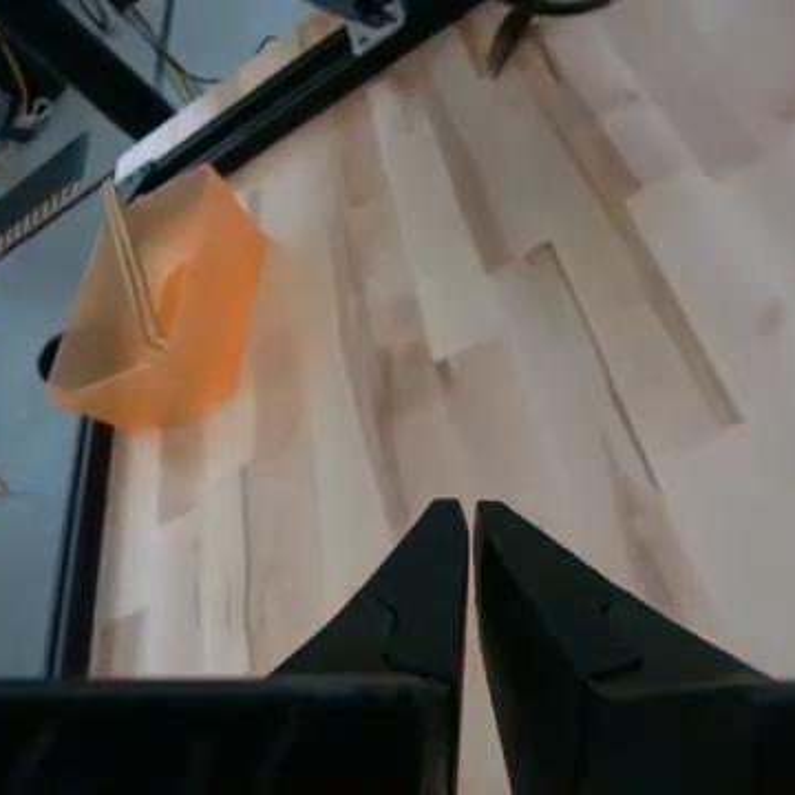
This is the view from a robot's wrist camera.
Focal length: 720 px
Give an estimate of the overall length of the orange bin. I need it in centimetres. Roughly is fine.
Answer: 21
How far away does the orange bin sit from the point where this was shot in centimetres? Roughly is fine.
Answer: 46
